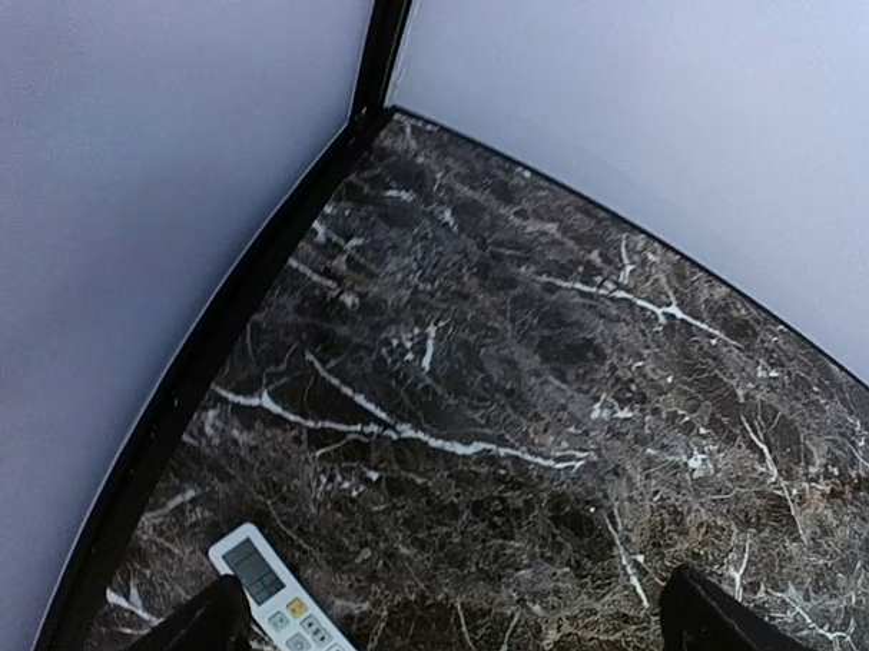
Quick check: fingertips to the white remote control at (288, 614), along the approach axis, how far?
approximately 10.5 centimeters

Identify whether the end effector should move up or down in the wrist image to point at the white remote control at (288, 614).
down

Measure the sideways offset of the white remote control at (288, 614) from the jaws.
left by 9.8 centimeters

